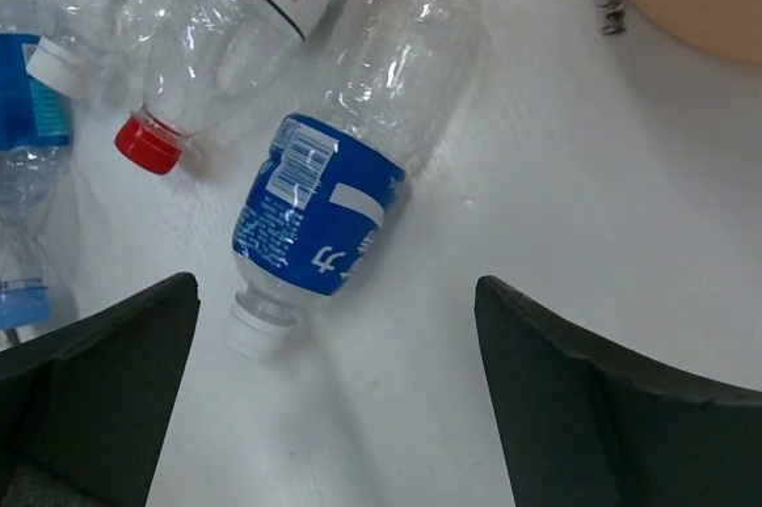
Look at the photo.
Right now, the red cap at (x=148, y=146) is 152 millimetres from the gripper tips.
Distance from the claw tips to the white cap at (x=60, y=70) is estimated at 209 millimetres.
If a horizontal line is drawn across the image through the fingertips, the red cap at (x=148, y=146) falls above it.
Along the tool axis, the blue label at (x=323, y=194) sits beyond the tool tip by 67 millimetres.
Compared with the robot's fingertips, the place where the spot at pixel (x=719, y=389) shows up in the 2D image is lower.
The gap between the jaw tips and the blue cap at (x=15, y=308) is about 218 millimetres.
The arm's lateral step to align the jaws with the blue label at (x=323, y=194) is 8 millimetres to the left.
